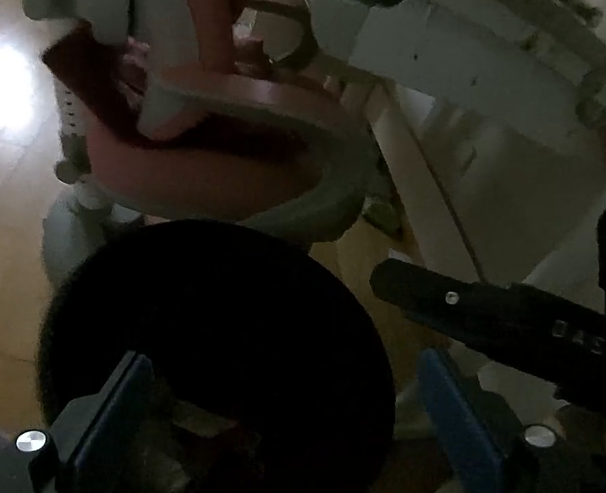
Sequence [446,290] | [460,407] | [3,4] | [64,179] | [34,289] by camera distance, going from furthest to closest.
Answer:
1. [3,4]
2. [34,289]
3. [64,179]
4. [446,290]
5. [460,407]

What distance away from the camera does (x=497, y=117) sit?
1.184 feet

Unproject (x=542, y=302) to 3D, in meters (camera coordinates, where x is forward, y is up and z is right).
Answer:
(0.123, -0.018, 0.079)

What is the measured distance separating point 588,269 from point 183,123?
508mm

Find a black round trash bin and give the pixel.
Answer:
(227,337)

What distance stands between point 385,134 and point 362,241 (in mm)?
337

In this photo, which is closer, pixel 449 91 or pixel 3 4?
pixel 449 91

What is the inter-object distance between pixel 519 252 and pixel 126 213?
0.696m

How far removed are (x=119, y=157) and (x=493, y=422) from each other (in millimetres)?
506

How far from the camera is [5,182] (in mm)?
869

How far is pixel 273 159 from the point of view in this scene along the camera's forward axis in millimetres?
520

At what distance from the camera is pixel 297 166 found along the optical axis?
0.516 m

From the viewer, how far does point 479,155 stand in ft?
2.835

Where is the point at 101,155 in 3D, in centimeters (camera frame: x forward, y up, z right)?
(49.5, 11.8, -26.0)

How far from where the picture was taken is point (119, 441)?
0.280 ft

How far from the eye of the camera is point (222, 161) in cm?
49.2

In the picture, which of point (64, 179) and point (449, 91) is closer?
point (449, 91)

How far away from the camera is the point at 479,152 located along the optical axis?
2.854ft
